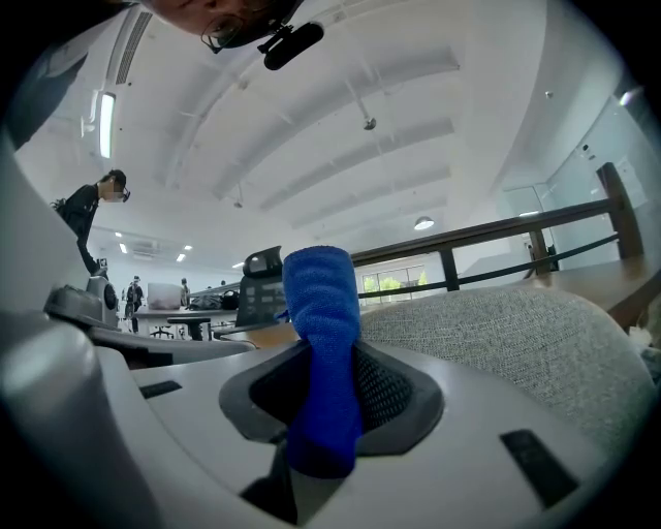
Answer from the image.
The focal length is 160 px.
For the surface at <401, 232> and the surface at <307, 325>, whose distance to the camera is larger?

That would be the surface at <401, 232>.

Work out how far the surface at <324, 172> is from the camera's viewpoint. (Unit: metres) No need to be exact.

Its depth is about 3.4 meters.

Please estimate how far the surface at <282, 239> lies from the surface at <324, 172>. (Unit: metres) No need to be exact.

Roughly 3.3 meters in a straight line.

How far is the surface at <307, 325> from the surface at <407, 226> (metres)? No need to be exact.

6.4 meters

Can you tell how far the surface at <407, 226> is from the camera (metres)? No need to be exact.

Maybe 5.6 meters.

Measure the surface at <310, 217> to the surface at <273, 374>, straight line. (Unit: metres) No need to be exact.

Around 5.3 meters.

